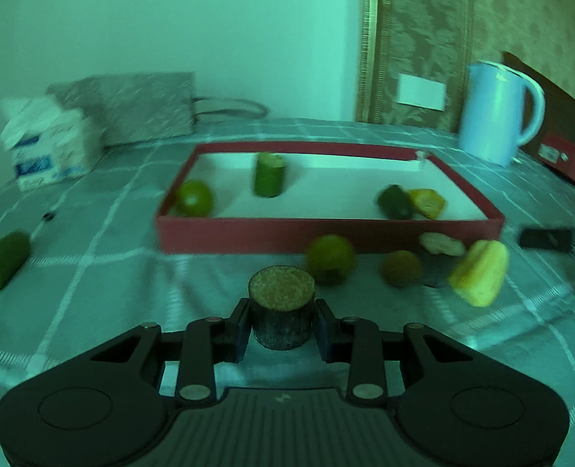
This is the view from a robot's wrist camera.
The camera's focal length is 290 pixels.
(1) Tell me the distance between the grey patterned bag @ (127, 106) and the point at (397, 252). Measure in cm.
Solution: 48.4
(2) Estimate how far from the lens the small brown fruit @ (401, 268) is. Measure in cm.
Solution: 19.0
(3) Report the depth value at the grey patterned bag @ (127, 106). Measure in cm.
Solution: 42.6
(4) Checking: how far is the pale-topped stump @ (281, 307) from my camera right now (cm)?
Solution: 12.8
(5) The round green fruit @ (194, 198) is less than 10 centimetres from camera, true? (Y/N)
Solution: N
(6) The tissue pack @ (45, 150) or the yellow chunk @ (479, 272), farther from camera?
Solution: tissue pack
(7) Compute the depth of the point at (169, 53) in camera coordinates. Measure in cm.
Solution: 63.6
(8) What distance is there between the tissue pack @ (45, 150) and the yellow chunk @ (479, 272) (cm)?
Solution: 51.3
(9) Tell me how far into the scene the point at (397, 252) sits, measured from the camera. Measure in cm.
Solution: 19.9
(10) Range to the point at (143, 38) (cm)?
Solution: 59.3
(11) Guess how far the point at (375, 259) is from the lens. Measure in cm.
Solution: 22.6
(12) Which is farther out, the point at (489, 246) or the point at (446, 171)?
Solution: point at (446, 171)
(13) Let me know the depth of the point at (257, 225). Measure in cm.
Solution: 20.6
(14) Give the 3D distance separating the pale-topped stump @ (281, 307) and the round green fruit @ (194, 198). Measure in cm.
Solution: 14.9
